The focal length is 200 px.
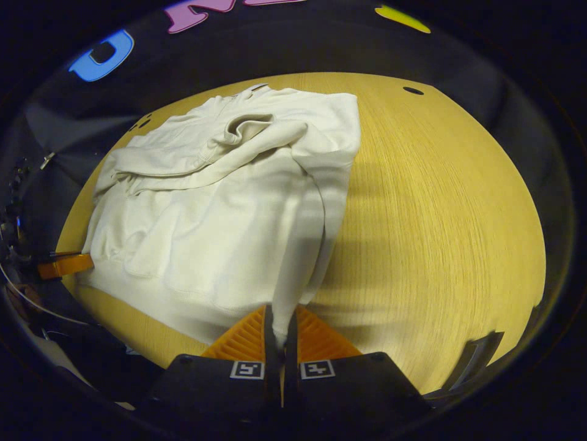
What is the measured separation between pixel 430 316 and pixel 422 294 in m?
0.025

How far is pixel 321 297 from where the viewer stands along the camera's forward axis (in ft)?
0.473

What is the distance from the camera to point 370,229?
6.67 inches

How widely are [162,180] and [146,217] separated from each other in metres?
0.068

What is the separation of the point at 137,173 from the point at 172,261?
19.6 centimetres

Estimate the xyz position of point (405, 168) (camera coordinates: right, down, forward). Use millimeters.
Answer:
(135, -71, 201)

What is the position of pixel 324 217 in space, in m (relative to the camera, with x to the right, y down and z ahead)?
(0.026, -0.003, 0.166)

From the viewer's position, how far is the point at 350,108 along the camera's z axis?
253 mm

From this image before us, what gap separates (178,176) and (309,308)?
0.241 metres

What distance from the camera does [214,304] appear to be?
0.137 m

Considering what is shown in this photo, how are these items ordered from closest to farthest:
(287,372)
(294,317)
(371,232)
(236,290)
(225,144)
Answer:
(287,372), (294,317), (236,290), (371,232), (225,144)

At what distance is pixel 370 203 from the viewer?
0.600 feet

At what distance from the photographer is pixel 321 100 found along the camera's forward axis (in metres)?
0.284

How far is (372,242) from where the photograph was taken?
16.3 cm

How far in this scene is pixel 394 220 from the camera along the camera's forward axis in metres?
0.170

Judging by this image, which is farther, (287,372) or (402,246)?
(402,246)

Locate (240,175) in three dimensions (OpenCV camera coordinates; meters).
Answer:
(-0.060, -0.059, 0.213)

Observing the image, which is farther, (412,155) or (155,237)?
(412,155)

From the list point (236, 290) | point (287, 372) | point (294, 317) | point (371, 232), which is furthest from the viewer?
point (371, 232)

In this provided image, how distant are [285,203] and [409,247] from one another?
0.403ft

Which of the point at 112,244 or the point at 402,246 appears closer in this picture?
the point at 402,246

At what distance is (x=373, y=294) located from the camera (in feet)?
0.457
